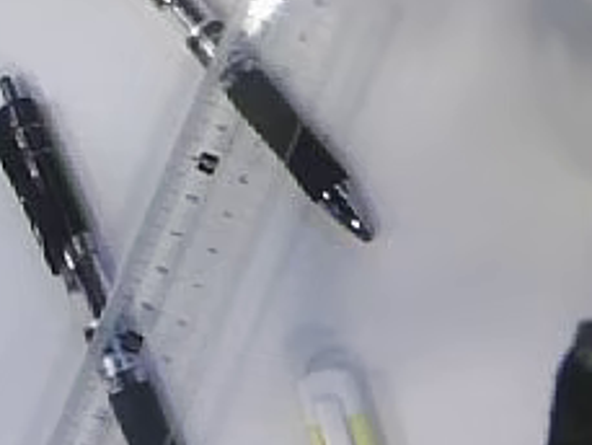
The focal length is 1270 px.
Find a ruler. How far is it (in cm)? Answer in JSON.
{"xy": [221, 184], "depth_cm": 33.9}
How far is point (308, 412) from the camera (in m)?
0.315
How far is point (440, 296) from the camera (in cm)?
32.0
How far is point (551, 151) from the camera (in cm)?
31.8
